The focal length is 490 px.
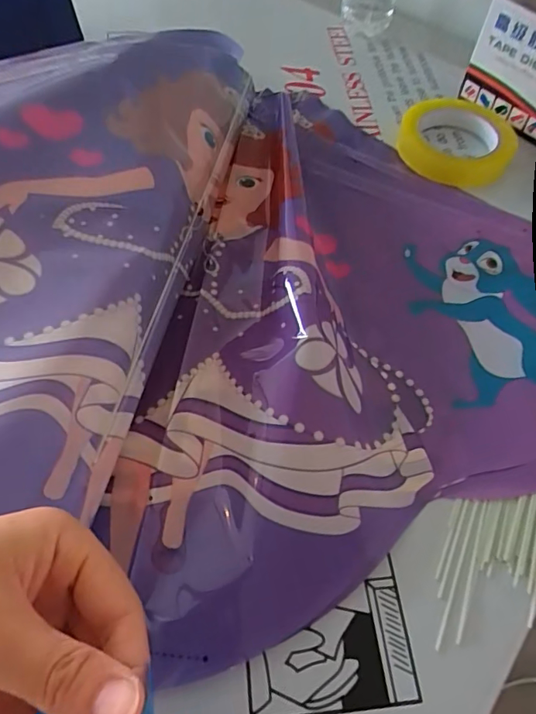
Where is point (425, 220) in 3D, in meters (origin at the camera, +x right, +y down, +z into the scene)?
(0.142, -0.123, 0.440)

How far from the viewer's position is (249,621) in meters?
0.265

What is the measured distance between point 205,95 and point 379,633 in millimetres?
439

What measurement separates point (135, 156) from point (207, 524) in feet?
0.901

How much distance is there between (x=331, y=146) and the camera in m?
0.486

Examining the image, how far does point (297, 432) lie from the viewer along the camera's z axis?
0.995 feet

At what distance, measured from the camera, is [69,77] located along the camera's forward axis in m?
0.407

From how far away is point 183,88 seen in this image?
1.385ft

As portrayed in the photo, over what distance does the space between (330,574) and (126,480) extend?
0.139 meters

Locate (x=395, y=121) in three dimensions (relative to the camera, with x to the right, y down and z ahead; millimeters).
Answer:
(137, -253, 524)

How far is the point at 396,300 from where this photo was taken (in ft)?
1.314

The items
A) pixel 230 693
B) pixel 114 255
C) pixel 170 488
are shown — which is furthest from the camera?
pixel 114 255

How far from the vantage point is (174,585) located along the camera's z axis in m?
0.277

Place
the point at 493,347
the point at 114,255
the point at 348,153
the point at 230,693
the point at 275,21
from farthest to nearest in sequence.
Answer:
the point at 275,21 > the point at 348,153 > the point at 493,347 > the point at 114,255 > the point at 230,693

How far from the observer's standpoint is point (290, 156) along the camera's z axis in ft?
1.372

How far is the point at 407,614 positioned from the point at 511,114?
504 mm

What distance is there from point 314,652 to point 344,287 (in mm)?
260

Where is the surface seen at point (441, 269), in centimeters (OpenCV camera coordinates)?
(14.7, -7.4, 41.3)

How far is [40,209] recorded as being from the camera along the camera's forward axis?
1.130ft

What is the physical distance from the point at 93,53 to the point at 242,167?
6.24 inches

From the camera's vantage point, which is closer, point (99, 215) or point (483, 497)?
point (483, 497)

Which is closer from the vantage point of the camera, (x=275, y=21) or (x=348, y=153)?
(x=348, y=153)

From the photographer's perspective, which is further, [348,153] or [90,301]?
[348,153]
